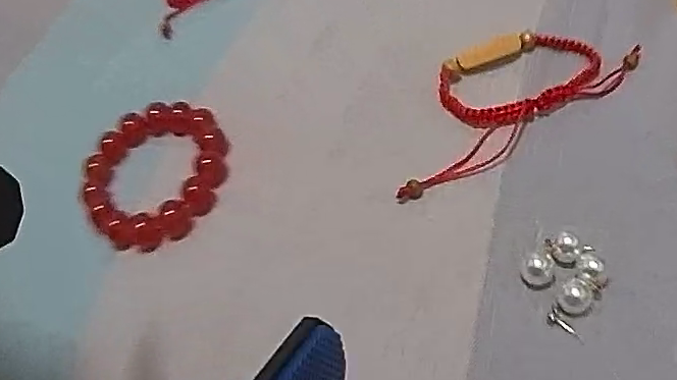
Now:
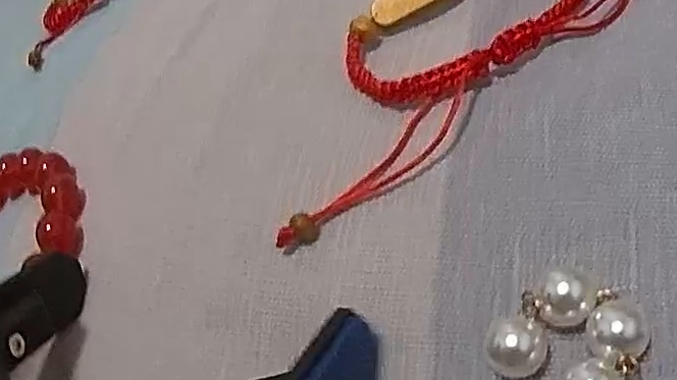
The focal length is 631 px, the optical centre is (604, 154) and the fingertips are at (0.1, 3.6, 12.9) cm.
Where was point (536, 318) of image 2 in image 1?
[551, 254]
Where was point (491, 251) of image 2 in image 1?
[526, 218]
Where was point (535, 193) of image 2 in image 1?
[554, 189]
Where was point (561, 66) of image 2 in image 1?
[576, 117]
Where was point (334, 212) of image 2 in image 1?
[433, 183]
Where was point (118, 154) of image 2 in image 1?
[265, 121]
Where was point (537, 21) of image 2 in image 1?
[566, 86]
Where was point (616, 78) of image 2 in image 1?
[608, 130]
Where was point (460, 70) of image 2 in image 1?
[516, 110]
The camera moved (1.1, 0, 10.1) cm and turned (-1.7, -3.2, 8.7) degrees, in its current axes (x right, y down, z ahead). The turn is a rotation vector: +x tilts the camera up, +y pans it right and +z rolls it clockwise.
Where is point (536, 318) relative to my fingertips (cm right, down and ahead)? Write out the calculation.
In image 1: (551, 254)
Lens distortion: small
Corrected for the turn = (551, 254) rotated by (1.7, 3.2, -8.7) degrees = (601, 239)
Disparity in y = 239 - 318 = -79 px
Pixels from centre = 239 - 154 = 85 px
Depth = (focal length * move down - pixels from centre * move ahead) / disparity = (631 * 0 - 85 * 10.1) / (-79) = (0 - 858.5) / (-79) = -858.5 / (-79) = 10.9 cm
Right of the camera = (x - centre x) * depth / focal length = (536 - 604) * 10.9 / 631 = -1.2 cm
Down from the camera = (y - centre y) * depth / focal length = (318 - 154) * 10.9 / 631 = 2.8 cm
From the fingertips = (right, down, depth) - fingertips = (-1.2, 2.8, 10.9) - (0.1, 3.6, 12.9) = (-1.3, -0.8, -2.0) cm
Is that point where the fingertips would close? maybe
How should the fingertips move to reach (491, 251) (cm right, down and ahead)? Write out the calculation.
In image 1: (526, 218)
Lens distortion: small
Corrected for the turn = (526, 218) rotated by (1.7, 3.2, -8.7) degrees = (571, 207)
Disparity in x = 571 - 491 = 80 px
Pixels from centre = 571 - 604 = -33 px
Depth = (focal length * move right - pixels from centre * move ahead) / disparity = (631 * 1.1 - (-33) * 10.1) / 80 = (694.1 - (-333.3)) / 80 = 1027.4 / 80 = 12.8 cm
Right of the camera = (x - centre x) * depth / focal length = (491 - 604) * 12.8 / 631 = -2.3 cm
Down from the camera = (y - centre y) * depth / focal length = (251 - 154) * 12.8 / 631 = 2.0 cm
From the fingertips = (right, down, depth) - fingertips = (-2.3, 2.0, 12.8) - (0.1, 3.6, 12.9) = (-2.4, -1.6, -0.1) cm
Is that point where the fingertips would close? maybe
